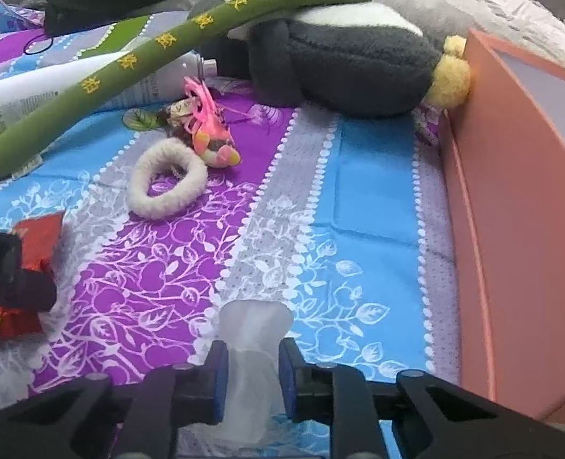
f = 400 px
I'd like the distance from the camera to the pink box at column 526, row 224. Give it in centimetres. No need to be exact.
Approx. 16 cm

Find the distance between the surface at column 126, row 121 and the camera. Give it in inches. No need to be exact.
Approx. 13 in

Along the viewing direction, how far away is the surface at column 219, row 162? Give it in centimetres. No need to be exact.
Approx. 28 cm

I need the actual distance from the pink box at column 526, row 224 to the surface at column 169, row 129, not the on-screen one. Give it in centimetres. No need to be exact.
Approx. 28 cm

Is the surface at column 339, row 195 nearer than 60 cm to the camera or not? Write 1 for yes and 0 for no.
1

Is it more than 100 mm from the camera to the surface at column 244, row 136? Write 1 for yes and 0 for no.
1

